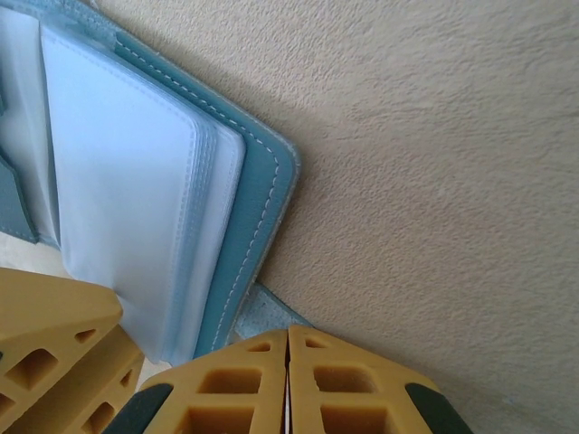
What's the difference between how far pixel (256,279) is and how far pixel (179,400) is from the camera? Spell it out.
Four centimetres.
What is the distance between the camera and pixel (250,219)? Spell it out.
Eight centimetres.
How far is pixel (539,359) away from pixel (229,357)? Spell it out.
Six centimetres.
Range to pixel (539,359)? Spell it out.
Six centimetres.
What depth does the camera see pixel (164,90) at? Spell it out.
Eight centimetres.
Along the viewing direction, how far away is pixel (196,140)? Spell it out.
Seven centimetres.
How far from pixel (164,90) is pixel (256,279)? Spell it out.
Five centimetres.
